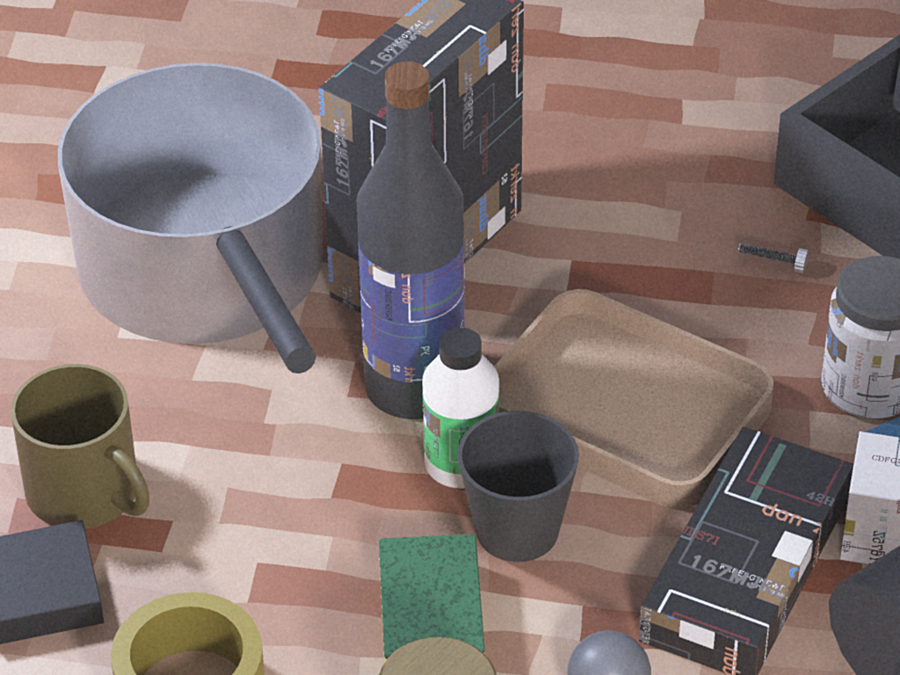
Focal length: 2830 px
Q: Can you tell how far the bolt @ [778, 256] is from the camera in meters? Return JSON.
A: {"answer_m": 2.22}
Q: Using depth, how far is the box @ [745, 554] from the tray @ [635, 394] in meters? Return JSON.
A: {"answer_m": 0.20}
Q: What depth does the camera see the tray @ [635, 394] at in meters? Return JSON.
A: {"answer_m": 2.12}
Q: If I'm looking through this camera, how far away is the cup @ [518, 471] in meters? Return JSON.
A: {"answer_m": 2.04}
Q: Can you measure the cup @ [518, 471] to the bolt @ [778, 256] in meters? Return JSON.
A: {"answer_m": 0.32}
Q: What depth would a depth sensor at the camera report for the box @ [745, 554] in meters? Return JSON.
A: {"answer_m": 1.96}
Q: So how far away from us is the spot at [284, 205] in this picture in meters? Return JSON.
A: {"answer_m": 2.11}
